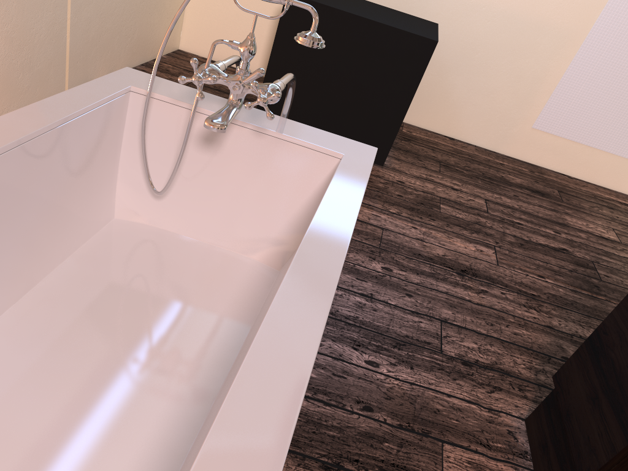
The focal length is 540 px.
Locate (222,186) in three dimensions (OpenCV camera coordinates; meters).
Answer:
(-0.27, -0.21, 1.59)

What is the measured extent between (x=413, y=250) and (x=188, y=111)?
1402 millimetres

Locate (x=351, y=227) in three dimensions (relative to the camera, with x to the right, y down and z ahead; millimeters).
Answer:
(79, -63, 1161)

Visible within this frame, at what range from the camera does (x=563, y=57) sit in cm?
388

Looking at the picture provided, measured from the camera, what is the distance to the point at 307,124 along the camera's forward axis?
11.0 ft

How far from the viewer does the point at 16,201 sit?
1.16 meters

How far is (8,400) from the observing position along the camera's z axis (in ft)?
3.40

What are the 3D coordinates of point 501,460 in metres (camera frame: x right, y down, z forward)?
(0.57, 0.62, 1.67)

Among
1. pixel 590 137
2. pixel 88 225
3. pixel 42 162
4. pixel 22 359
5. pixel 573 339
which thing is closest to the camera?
pixel 22 359

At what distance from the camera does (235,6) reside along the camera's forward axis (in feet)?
13.6

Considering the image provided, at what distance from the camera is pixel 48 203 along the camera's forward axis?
129 cm

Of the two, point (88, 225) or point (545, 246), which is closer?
point (88, 225)

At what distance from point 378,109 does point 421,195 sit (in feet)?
1.88

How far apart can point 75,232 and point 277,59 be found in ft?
6.88

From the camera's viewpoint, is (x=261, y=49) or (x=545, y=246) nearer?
(x=545, y=246)

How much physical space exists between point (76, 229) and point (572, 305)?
2.19m

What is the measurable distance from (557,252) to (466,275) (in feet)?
2.71

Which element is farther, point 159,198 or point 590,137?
point 590,137

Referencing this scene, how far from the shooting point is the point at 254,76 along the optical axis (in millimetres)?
1253

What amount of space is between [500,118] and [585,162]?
0.76 m

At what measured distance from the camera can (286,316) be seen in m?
0.86

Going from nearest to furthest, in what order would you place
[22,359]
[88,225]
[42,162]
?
[22,359] → [42,162] → [88,225]

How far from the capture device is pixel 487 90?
4.10 metres
